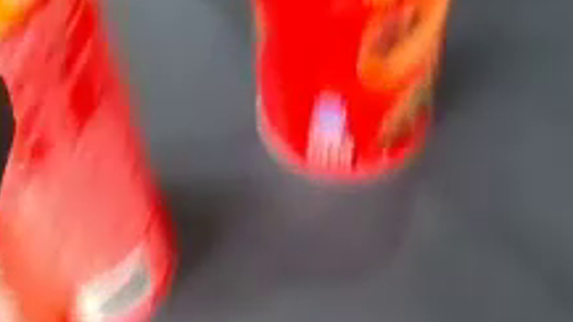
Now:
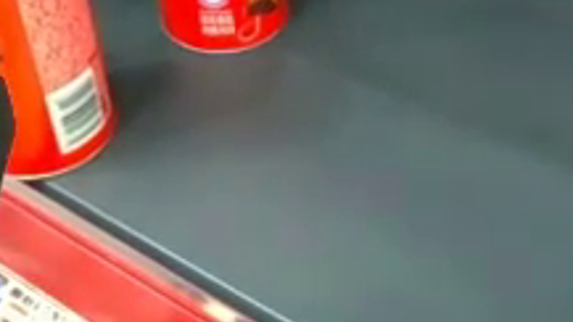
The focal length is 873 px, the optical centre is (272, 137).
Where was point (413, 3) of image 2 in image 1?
out of view
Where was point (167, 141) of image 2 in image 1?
[235, 311]
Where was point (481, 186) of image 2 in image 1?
out of view
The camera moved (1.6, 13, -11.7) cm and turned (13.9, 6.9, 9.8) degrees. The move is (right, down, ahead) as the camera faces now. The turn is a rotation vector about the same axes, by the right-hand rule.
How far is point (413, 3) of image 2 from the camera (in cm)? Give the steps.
In image 1: out of view, so can't triangulate
Depth ≈ 45.8 cm
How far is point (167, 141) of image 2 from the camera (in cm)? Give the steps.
In image 1: (235, 311)
Lens distortion: small
With the camera's turn undone = (235, 311) rotated by (-13.9, -6.9, -9.8) degrees = (174, 564)
Shift in y = 564 - 141 = 423 px
Pixels from centre = 564 - 137 = 427 px
Depth = (focal length * move down - pixels from centre * move ahead) / shift = (873 * 13 - 427 * (-11.7)) / 423 = (11349 - (-4995.9)) / 423 = 16344.9 / 423 = 38.6 cm
